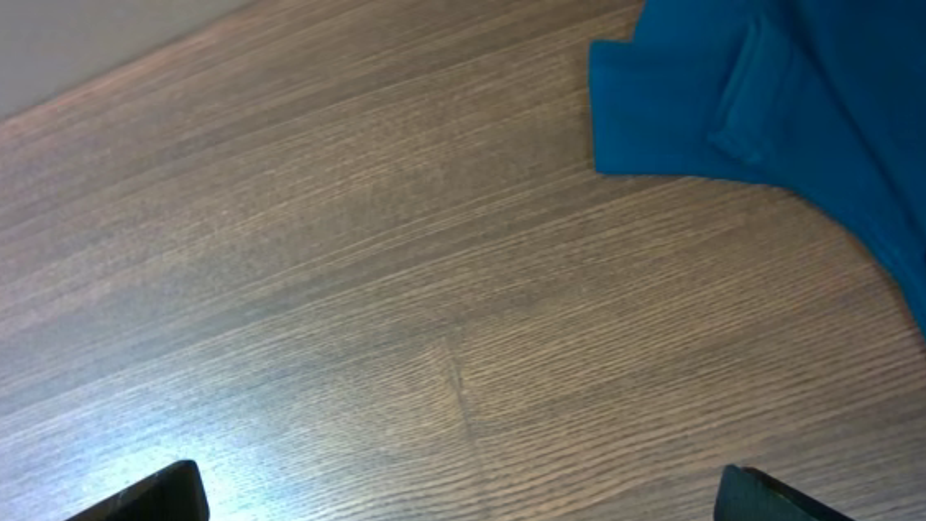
Could you tell me the side and height adjustment to line the gripper up with the bright blue soft fabric garment at (829, 99)?
About 0.181m to the right and 0.050m up.
Tell me the distance from the camera to the bright blue soft fabric garment at (829, 99).
That's 0.269m.
